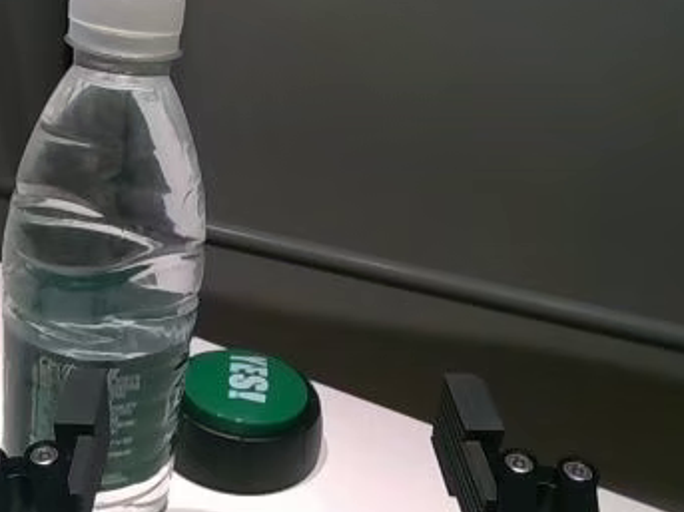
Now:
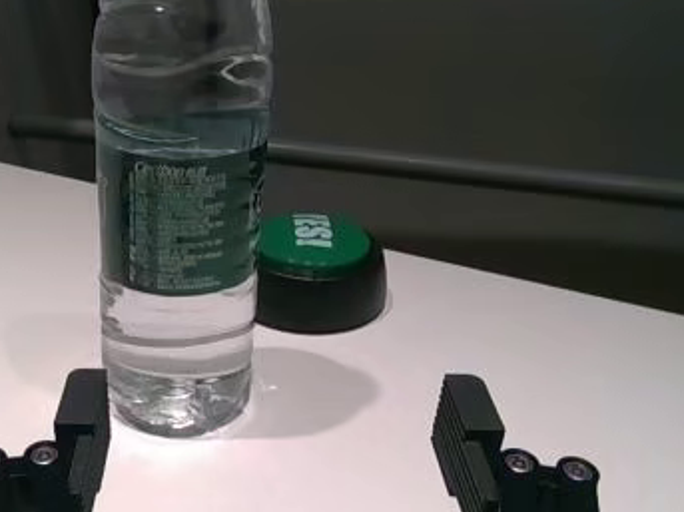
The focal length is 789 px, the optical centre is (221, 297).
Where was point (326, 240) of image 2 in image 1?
[260, 393]
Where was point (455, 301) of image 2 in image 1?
[393, 459]
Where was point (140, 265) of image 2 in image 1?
hidden
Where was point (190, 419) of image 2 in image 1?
out of view
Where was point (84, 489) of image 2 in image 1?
on the gripper
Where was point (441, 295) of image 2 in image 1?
[379, 450]
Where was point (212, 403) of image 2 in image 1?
out of view
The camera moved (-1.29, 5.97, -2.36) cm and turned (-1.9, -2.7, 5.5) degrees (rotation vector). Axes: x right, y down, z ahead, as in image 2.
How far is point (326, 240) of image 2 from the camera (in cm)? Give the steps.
Match in image 1: (260, 393)
Lens distortion: small
With the camera's turn undone = (260, 393) rotated by (1.9, 2.7, -5.5) degrees = (305, 361)
Shift in y = 361 - 240 = 121 px
Pixels from centre = 361 - 297 = 64 px
Depth = (focal length * move down - pixels from centre * move ahead) / shift = (789 * 5.97 - 64 * (-2.36)) / 121 = (4710.33 - (-151.04)) / 121 = 4861.37 / 121 = 40.2 cm
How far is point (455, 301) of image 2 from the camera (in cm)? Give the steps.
Match in image 1: (393, 459)
Lens distortion: small
With the camera's turn undone = (393, 459) rotated by (1.9, 2.7, -5.5) degrees = (445, 415)
Shift in y = 415 - 301 = 114 px
Pixels from centre = 415 - 297 = 118 px
Depth = (focal length * move down - pixels from centre * move ahead) / shift = (789 * 5.97 - 118 * (-2.36)) / 114 = (4710.33 - (-278.48)) / 114 = 4988.81 / 114 = 43.8 cm
